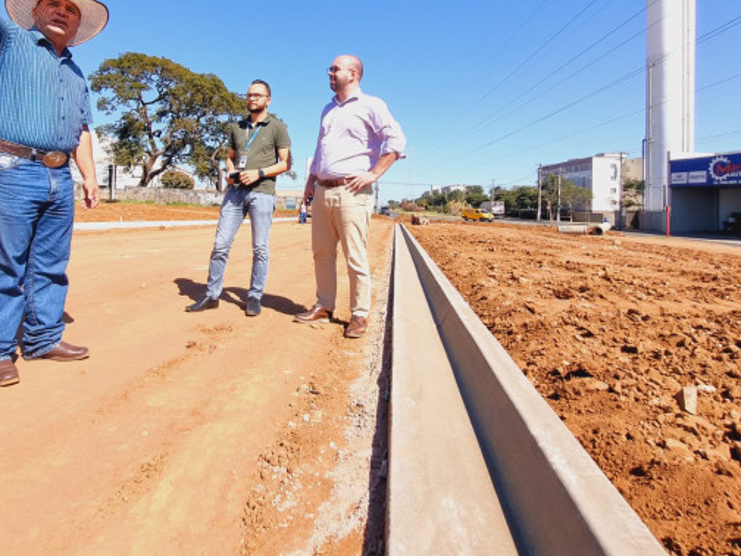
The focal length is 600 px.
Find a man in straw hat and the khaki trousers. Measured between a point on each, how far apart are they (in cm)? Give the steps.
Man in straw hat: at (27, 153), depth ~ 265.2 cm
Khaki trousers: at (346, 233), depth ~ 355.8 cm
Offset in the image plane ~ 151.7 cm
Depth offset = 355.8 - 265.2 = 90.6 cm
Straight-line distance = sqrt(offset in the image plane**2 + depth offset**2) = sqrt(151.7**2 + 90.6**2) = 176.7 cm
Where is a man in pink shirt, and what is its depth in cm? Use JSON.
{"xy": [349, 187], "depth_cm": 351.4}
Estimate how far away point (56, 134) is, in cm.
274.7
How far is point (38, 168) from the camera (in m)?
2.688
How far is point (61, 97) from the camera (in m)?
2.772
